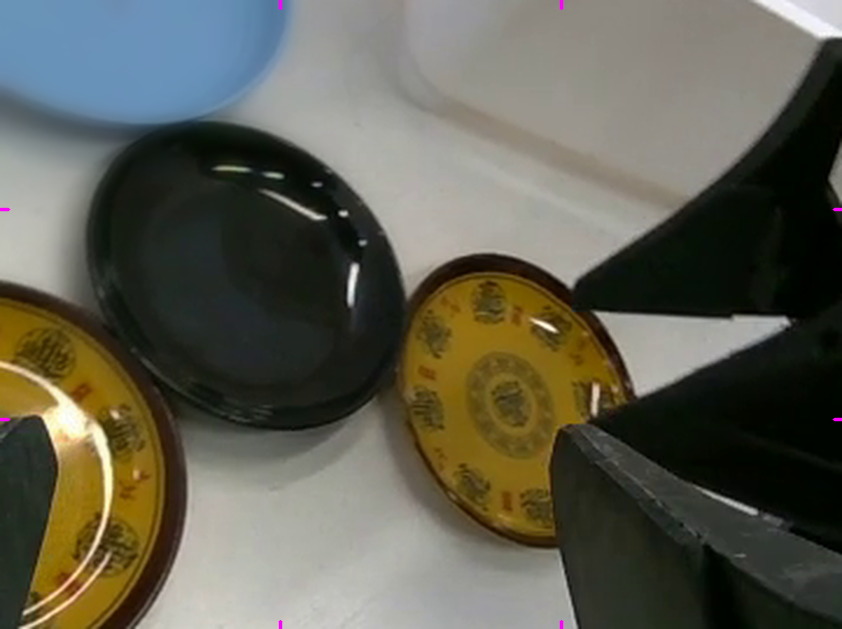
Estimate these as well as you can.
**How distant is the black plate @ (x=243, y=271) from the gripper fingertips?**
268 millimetres.

